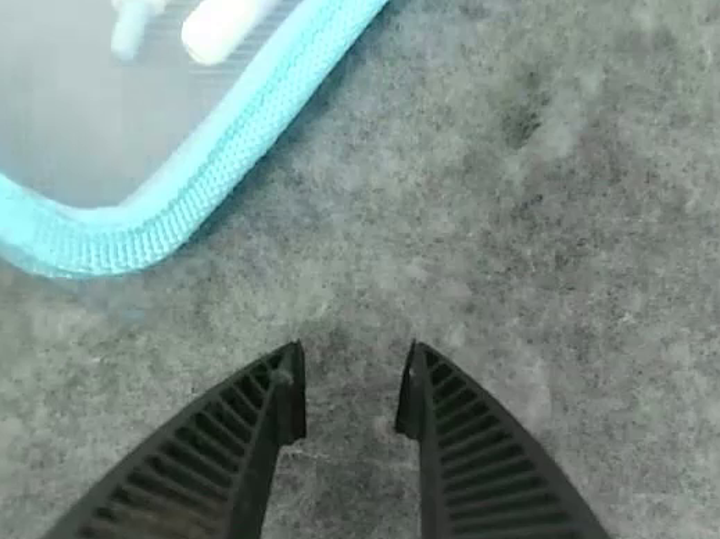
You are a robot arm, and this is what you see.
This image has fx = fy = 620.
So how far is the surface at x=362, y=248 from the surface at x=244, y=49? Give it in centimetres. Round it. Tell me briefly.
It's about 5 centimeters.
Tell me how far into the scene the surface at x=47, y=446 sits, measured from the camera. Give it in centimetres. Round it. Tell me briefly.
Around 13 centimeters.
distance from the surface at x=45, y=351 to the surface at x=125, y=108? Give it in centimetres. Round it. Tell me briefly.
Roughly 5 centimeters.
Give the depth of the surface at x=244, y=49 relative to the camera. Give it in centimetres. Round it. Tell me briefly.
It's 14 centimeters away.
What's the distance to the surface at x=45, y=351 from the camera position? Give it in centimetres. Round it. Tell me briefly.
Looks like 13 centimeters.
